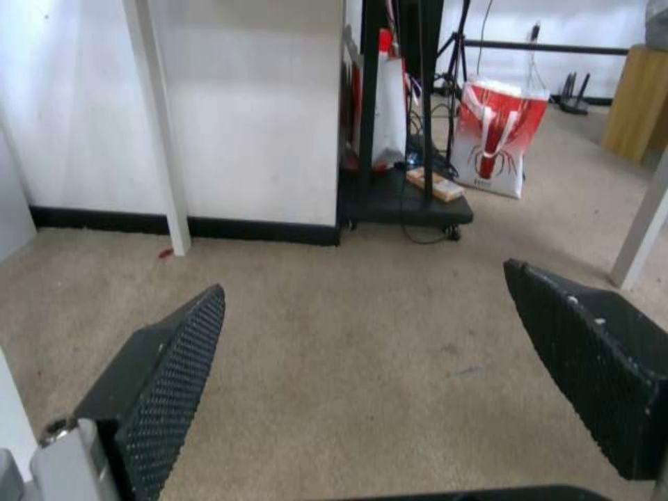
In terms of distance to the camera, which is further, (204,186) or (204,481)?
(204,186)

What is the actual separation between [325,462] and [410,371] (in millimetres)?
220

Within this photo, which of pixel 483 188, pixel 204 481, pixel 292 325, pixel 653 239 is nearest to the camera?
pixel 204 481

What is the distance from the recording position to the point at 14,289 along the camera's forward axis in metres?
0.780

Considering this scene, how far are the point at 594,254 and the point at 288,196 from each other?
0.921 meters

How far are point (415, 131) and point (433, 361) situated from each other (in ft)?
3.300

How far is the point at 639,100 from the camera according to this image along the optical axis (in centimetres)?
164.5

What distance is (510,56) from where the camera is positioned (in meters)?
2.538

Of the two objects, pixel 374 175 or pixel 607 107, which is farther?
pixel 607 107

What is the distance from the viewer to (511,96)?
1.182 metres

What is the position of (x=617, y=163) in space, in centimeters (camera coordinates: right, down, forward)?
(137.6, -34.4, 164.0)

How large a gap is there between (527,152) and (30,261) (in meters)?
1.998

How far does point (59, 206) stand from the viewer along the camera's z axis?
96.0 cm

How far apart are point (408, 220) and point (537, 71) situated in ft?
7.499

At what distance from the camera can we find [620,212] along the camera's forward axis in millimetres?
1239

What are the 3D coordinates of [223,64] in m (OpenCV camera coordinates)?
(-0.266, -0.343, 0.796)

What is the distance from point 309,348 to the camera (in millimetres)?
688

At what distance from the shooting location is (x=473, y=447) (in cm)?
54.5

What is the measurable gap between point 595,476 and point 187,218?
979 mm

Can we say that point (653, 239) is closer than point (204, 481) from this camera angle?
No

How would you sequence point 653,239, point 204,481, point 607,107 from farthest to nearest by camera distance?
point 607,107, point 653,239, point 204,481

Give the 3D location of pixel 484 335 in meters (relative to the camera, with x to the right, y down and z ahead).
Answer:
(0.325, 0.127, 0.736)

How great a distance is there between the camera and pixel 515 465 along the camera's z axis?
0.525 m
